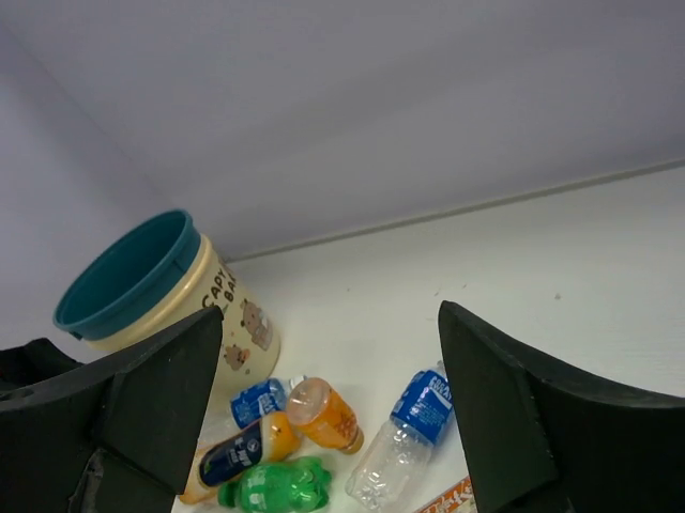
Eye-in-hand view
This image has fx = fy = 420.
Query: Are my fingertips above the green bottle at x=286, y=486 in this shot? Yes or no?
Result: yes
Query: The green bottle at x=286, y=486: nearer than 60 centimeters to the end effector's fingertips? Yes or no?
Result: yes
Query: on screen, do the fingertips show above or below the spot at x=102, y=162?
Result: below
